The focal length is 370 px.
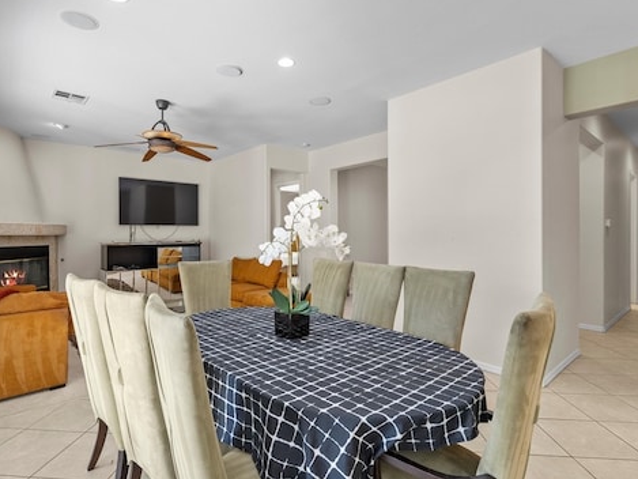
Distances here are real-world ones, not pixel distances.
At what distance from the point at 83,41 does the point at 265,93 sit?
1.58m

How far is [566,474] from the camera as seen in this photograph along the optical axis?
6.32 ft

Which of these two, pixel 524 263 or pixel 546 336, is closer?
pixel 546 336

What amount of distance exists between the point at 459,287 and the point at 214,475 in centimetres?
154

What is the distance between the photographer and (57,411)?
2446 mm

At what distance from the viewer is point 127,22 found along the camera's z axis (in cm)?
231

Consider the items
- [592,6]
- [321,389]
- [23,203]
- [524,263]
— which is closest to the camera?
[321,389]

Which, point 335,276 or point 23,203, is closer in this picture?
point 335,276

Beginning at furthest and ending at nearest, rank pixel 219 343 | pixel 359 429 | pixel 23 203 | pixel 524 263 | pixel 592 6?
pixel 23 203 > pixel 524 263 > pixel 592 6 > pixel 219 343 > pixel 359 429

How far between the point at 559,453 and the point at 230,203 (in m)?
5.53

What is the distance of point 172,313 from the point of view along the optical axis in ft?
3.04

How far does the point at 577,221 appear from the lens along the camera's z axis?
3.36m

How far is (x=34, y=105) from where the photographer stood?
3.83 m

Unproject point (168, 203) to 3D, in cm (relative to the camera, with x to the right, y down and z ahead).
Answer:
(-271, -66, 644)

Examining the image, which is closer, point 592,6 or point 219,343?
point 219,343

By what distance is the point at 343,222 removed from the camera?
6424 mm

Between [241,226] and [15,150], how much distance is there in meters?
3.30

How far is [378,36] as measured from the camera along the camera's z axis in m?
2.56

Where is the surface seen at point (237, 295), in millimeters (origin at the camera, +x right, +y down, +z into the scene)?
(-1076, 731, 4785)

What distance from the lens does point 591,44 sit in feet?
8.95

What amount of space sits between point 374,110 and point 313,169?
7.11ft

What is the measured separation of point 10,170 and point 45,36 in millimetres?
3197

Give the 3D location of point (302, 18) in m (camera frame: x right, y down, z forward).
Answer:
(-0.11, -1.43, 2.32)
